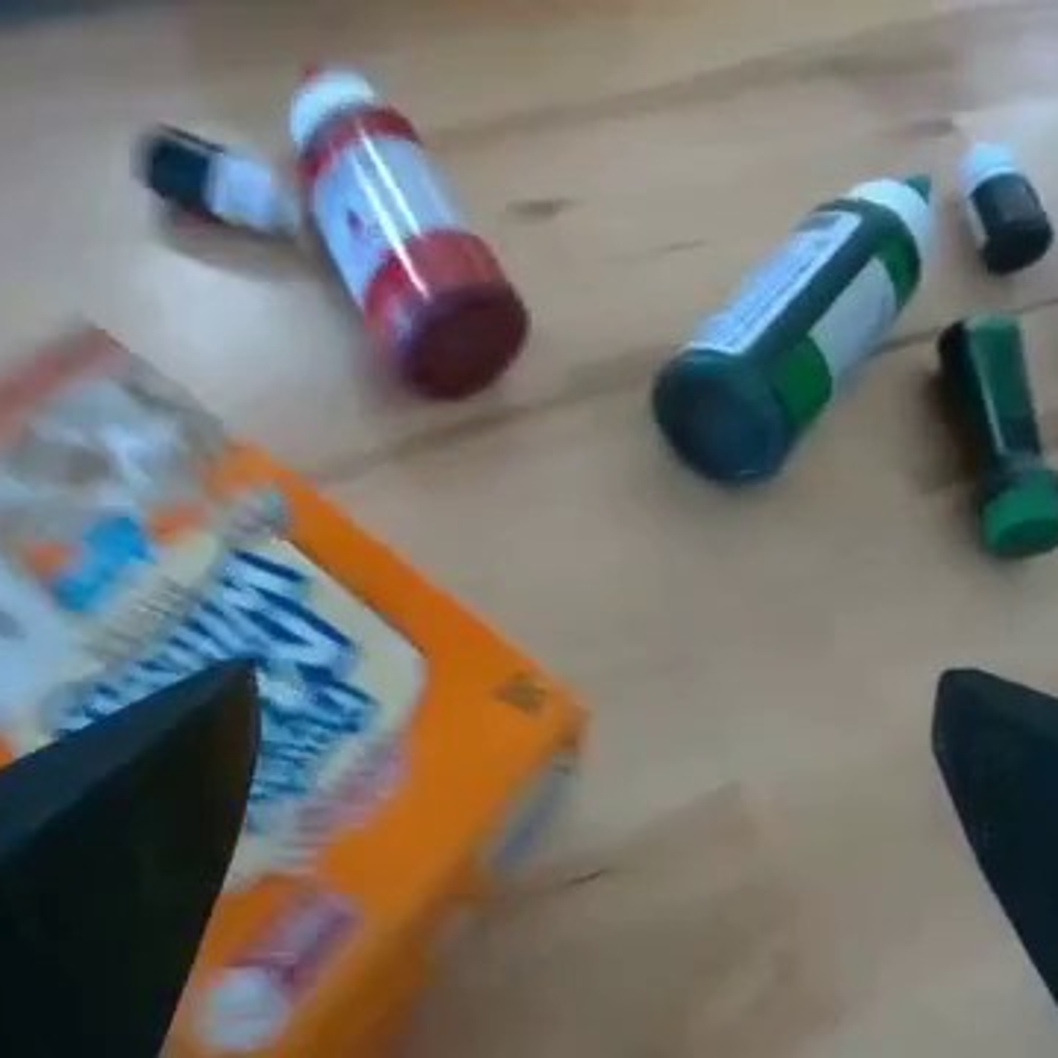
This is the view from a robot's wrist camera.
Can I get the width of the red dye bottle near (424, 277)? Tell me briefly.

Somewhere near 1.2 in.

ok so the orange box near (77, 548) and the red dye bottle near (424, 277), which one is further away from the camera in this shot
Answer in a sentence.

The red dye bottle is the farther one.

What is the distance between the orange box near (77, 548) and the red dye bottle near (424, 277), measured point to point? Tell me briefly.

3.9 in

